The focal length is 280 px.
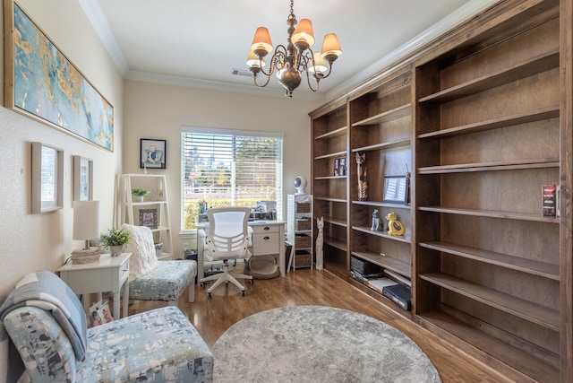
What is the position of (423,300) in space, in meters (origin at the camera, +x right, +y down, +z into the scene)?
(1.24, 0.98, 2.55)

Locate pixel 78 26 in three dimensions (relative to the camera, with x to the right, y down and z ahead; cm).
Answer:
(-159, -126, 216)

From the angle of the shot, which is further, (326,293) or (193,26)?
(326,293)

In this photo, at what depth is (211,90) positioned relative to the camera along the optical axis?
4090 mm

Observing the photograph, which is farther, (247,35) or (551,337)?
(247,35)

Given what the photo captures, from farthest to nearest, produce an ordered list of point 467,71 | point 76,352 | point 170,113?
1. point 170,113
2. point 467,71
3. point 76,352

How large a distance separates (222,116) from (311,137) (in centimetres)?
144

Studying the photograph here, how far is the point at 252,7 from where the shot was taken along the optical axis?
2.38 metres

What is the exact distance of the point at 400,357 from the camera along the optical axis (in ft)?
6.29

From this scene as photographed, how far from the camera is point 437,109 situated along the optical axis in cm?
262

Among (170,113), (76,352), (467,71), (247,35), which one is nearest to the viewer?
(76,352)

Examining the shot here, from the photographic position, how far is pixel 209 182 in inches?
163

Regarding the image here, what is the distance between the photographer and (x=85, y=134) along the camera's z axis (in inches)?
89.3

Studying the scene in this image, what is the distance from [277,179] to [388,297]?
93.8 inches

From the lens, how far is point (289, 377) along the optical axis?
1.72 meters

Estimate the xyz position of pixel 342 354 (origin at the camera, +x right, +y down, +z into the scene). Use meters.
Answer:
(0.38, 1.11, 1.93)

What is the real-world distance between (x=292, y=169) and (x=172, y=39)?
2.41m

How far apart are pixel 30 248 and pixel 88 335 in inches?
22.3

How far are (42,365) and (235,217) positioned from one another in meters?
2.18

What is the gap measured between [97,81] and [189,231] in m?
2.15

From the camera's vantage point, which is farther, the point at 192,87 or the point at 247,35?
the point at 192,87

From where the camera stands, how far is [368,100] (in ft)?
11.7

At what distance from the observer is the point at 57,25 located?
5.94ft
